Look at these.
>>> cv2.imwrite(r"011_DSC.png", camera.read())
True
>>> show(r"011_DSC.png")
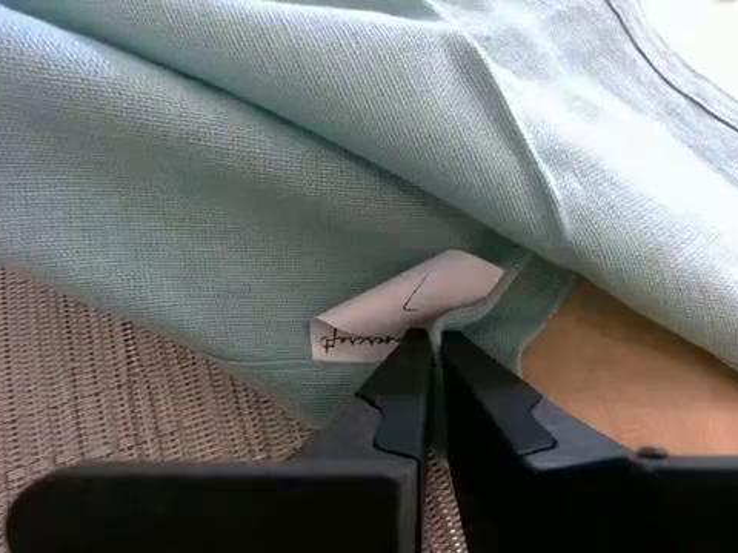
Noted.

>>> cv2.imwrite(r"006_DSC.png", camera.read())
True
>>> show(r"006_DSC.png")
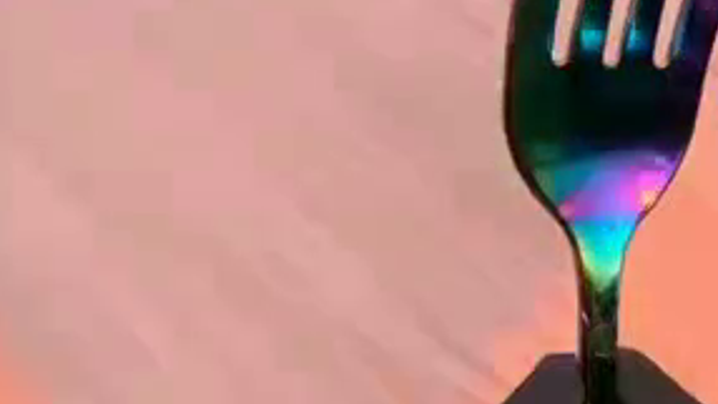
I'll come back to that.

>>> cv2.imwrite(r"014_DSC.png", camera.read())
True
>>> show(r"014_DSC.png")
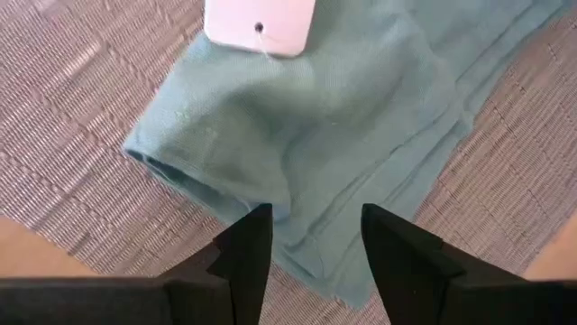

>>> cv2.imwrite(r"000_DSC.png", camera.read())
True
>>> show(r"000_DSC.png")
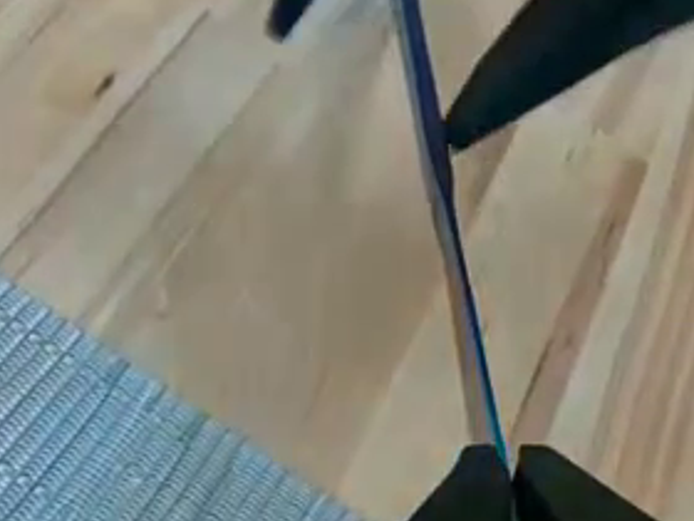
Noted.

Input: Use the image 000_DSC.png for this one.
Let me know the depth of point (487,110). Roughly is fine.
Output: Roughly 182 mm.
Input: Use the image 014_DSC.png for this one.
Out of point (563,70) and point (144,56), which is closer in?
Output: Point (144,56).
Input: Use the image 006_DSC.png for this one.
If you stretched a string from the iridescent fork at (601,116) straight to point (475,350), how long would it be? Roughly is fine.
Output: 123 mm
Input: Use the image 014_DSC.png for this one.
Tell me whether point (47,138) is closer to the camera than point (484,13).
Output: yes
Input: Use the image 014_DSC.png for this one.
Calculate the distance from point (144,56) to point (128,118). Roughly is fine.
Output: approx 27 mm
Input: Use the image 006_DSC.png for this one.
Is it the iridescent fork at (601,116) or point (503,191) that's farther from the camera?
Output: Point (503,191), by depth.
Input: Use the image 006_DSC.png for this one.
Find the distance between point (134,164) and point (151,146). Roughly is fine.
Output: Close to 9 mm.
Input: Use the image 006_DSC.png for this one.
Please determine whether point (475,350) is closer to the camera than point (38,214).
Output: yes
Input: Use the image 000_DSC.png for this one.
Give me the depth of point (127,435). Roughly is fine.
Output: 183 mm or so.
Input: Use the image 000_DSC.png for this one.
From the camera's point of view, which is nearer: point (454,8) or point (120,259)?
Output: It's point (120,259).
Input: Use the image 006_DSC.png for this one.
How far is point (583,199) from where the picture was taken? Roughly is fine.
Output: Depth: 101 mm.
